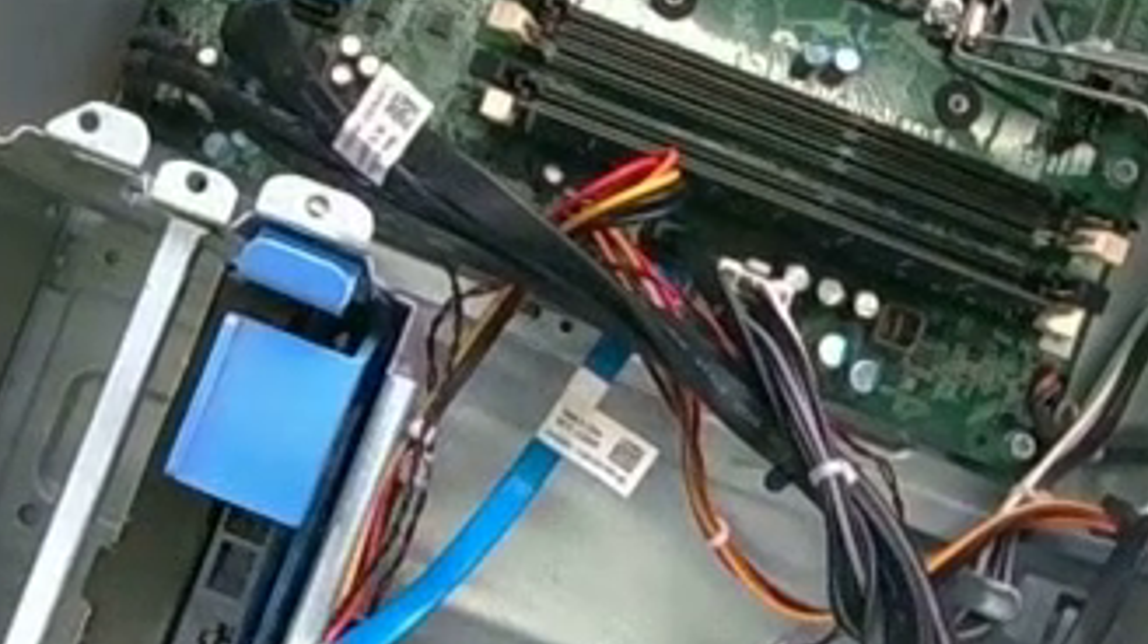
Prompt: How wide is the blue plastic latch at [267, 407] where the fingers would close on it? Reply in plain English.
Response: 2.2 cm or so.

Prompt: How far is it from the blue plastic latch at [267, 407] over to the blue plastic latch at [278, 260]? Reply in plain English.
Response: I get 2.2 cm.

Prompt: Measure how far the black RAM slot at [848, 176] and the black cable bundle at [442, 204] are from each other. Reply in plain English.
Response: Just about 11.6 cm.

